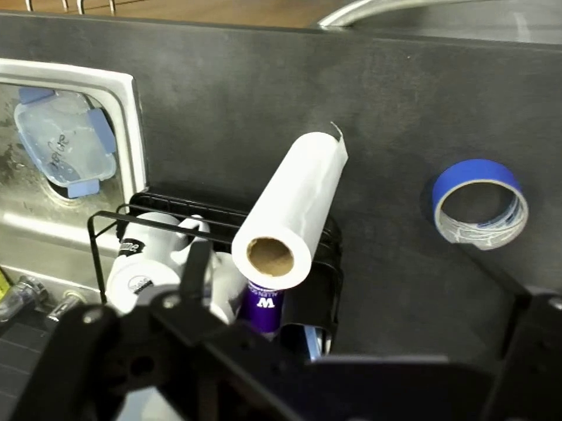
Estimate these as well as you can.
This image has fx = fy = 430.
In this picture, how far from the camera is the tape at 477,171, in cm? 45.2 cm
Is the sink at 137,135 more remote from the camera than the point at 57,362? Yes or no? yes
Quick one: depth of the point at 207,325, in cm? 10.0 cm
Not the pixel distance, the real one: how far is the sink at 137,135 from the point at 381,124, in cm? 31.2 cm
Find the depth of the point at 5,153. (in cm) 81.7 cm
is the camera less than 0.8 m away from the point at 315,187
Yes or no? yes
